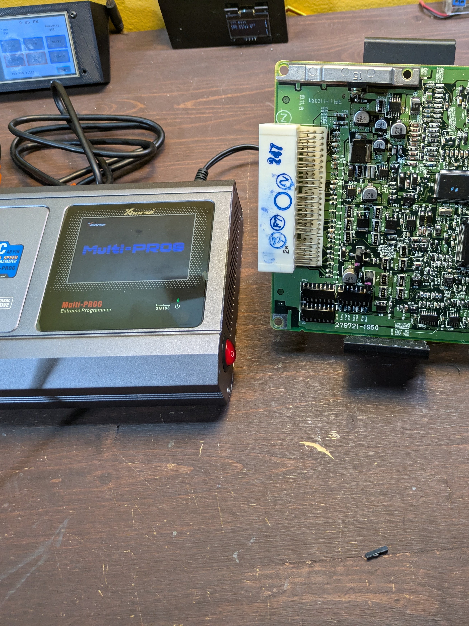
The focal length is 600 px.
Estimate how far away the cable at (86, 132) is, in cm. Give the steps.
Edges: (10, 132), (164, 132)
Physical size ≈ 12.0 cm
Size in pixels = 164 − 10 = 154 px
Distance from the camera = focal length × physical size / size in pixels = 600 × 12.0 / 154 = 46.8 cm
